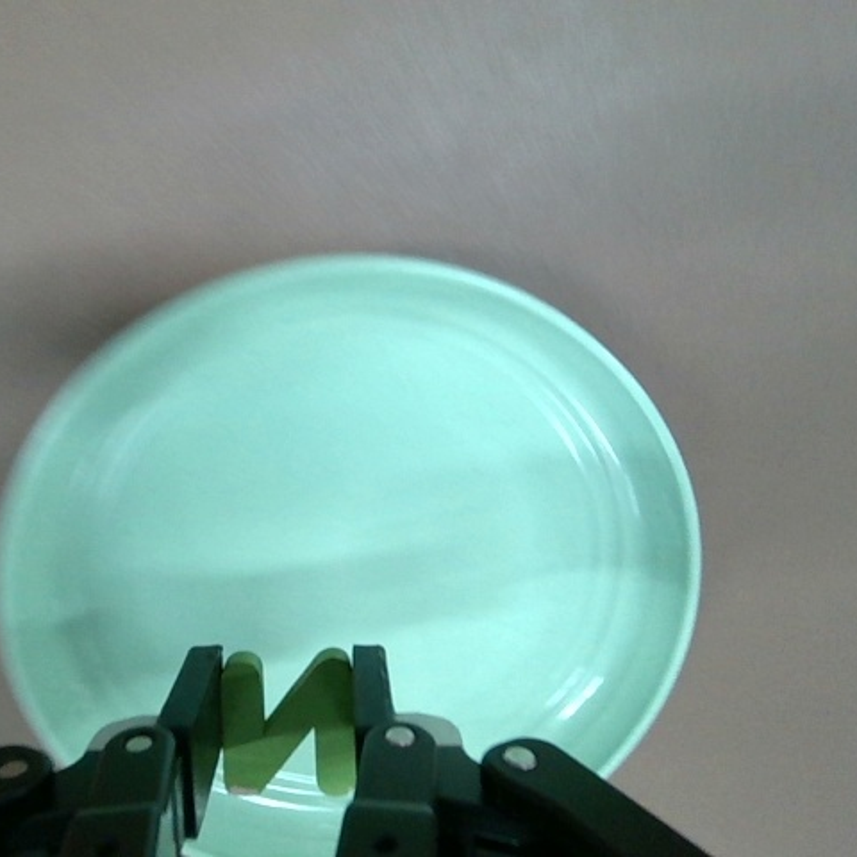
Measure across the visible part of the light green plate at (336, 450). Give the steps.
Actual size ≈ 18.6 cm
Edges: (3, 505), (696, 518)
Size in pixels = √((696 − 3)² + (518 − 505)²) = 693 px
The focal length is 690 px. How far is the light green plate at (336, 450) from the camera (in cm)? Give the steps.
Distance from the camera = focal length × actual size / size in pixels = 690 × 18.6 / 693 = 18.5 cm
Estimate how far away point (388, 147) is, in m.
0.185
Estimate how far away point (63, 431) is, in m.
0.181
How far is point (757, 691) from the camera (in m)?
0.238
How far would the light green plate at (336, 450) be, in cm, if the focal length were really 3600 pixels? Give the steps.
Distance from the camera = focal length × actual size / size in pixels = 3600 × 18.6 / 693 = 96.6 cm
